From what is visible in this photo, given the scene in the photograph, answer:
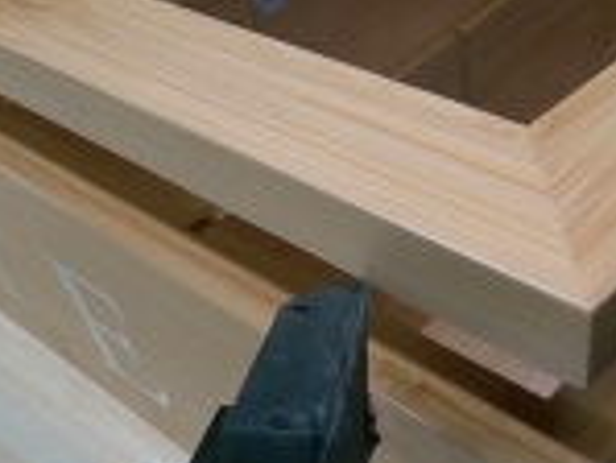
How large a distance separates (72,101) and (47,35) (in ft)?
0.053

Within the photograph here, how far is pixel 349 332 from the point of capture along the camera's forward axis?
0.279ft

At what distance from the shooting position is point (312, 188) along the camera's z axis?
9.6cm

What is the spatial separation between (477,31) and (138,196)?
0.264 ft

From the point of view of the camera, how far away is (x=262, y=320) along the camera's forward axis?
12.3cm

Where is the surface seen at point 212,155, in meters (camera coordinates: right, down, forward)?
(-0.011, -0.009, 0.109)

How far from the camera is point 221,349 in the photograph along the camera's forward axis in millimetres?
151

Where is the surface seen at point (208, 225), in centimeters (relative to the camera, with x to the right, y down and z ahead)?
(-1.6, -0.1, 15.9)

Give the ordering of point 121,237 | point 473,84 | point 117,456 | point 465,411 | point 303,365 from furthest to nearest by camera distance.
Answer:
point 117,456, point 473,84, point 121,237, point 465,411, point 303,365

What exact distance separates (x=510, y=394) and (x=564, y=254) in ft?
0.122

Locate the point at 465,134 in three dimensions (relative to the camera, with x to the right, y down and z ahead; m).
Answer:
(0.018, -0.011, 0.099)

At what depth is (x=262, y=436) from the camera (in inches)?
2.69

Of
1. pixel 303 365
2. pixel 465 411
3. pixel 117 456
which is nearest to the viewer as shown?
pixel 303 365

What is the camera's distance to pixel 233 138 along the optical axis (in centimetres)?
10.5

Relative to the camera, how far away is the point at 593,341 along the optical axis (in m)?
0.078

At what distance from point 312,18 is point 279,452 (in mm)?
199

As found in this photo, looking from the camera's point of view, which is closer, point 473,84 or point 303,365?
point 303,365

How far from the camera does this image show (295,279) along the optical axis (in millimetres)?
134

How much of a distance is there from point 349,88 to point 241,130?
16mm

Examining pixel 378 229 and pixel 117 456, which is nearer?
pixel 378 229

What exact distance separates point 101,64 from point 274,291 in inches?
1.59

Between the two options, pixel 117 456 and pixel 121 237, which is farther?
pixel 117 456

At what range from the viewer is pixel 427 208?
9.0cm
